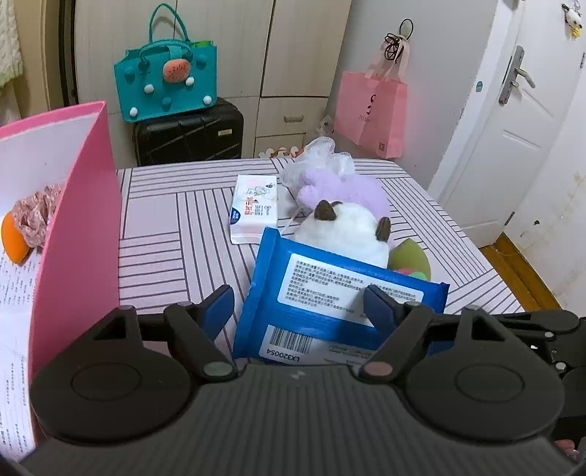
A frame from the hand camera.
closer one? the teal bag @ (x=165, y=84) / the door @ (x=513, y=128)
Measured from the camera, the closer of the teal bag @ (x=165, y=84) and the door @ (x=513, y=128) is the teal bag.
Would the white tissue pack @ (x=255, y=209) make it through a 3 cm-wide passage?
No.
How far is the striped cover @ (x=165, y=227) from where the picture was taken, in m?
Along the camera's viewing axis, the striped cover @ (x=165, y=227) is 0.235 m out.
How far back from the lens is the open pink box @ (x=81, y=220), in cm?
The open pink box @ (x=81, y=220) is at a depth of 11.4 cm.
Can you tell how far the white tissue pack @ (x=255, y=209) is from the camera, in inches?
The white tissue pack @ (x=255, y=209) has a depth from the camera of 9.6 in.
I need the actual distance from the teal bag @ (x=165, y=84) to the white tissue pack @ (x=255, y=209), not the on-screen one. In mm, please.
In the real scene, the teal bag @ (x=165, y=84) and the white tissue pack @ (x=255, y=209) are separated by 636 mm, point to point.
